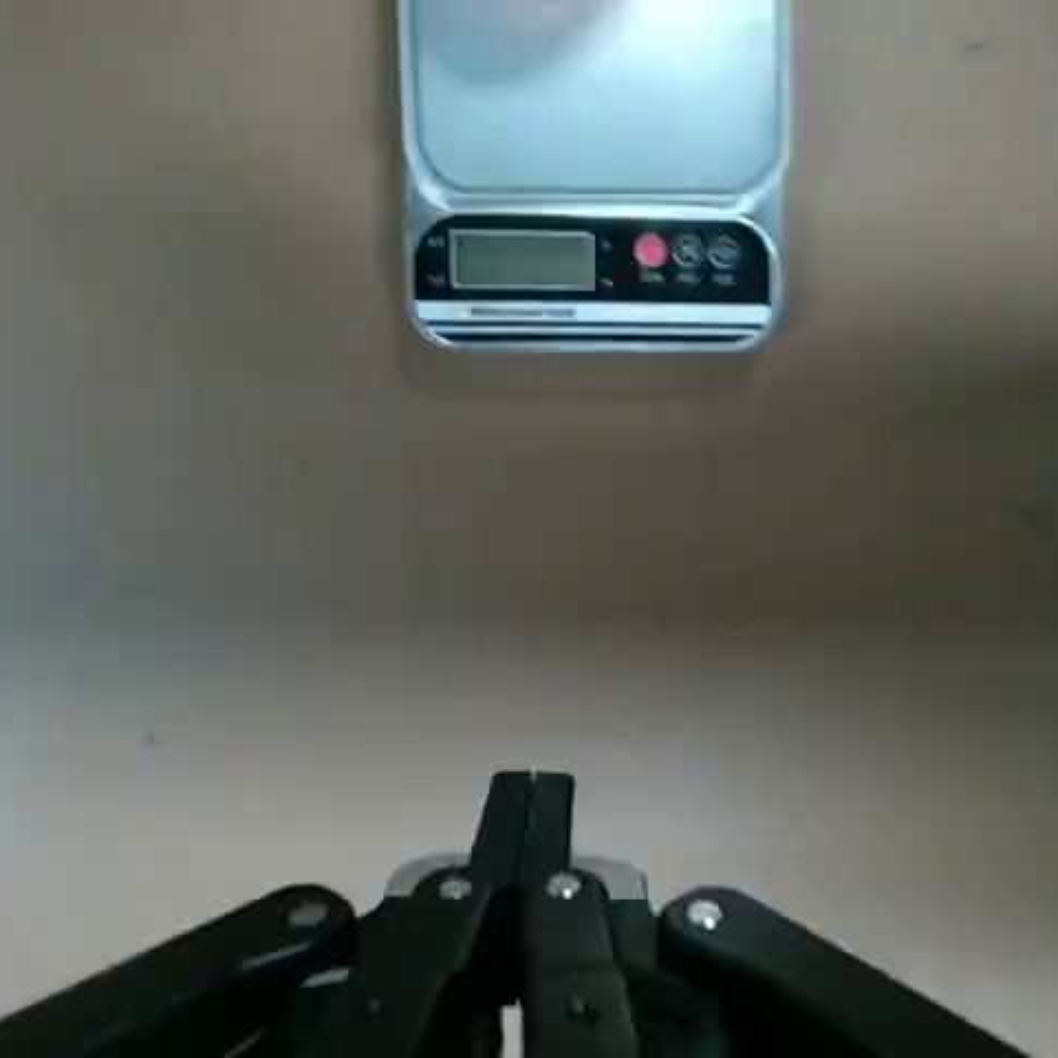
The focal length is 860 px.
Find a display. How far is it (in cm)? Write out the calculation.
Position in the image: (486, 258)
Endpoints: (452, 260), (594, 260)
Size in pixels = 594 - 452 = 142 px
Physical size ≈ 5.5 cm
Distance from the camera = focal length × physical size / size in pixels = 860 × 5.5 / 142 = 33.3 cm
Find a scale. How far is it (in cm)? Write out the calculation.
Position in the image: (600, 142)
Endpoints: (408, 176), (783, 176)
Size in pixels = 783 - 408 = 375 px
Physical size ≈ 14.1 cm
Distance from the camera = focal length × physical size / size in pixels = 860 × 14.1 / 375 = 32.3 cm
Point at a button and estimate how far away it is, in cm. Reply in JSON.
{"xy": [726, 252], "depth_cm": 34.0}
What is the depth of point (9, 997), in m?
0.362
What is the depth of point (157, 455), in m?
0.346
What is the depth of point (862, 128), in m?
0.362
